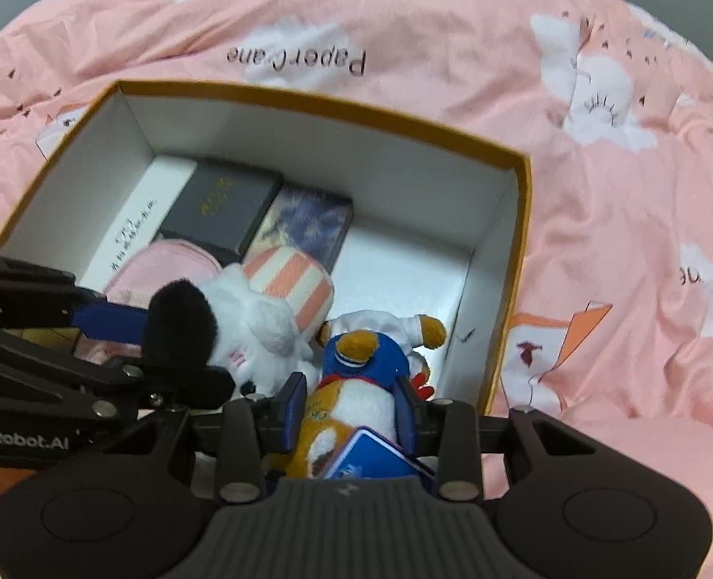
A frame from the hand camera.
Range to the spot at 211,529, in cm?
4.5cm
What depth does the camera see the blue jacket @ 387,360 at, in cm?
14.4cm
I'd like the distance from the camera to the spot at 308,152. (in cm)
23.8cm
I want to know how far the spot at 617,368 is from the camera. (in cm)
22.2cm
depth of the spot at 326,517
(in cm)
4.9cm
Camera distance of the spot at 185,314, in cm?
13.6cm
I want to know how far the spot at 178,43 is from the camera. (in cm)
34.8cm
